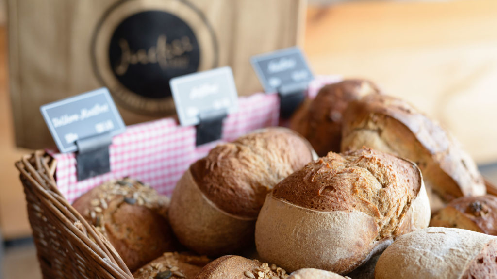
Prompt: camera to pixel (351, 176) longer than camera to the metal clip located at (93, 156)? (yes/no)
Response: No

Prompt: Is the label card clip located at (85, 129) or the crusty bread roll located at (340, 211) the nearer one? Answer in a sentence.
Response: The crusty bread roll sits closer.

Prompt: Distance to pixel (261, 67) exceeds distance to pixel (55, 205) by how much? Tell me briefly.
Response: Roughly 9.2 in farther from the camera.

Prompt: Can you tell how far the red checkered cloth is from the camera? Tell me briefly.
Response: Roughly 27.4 in.

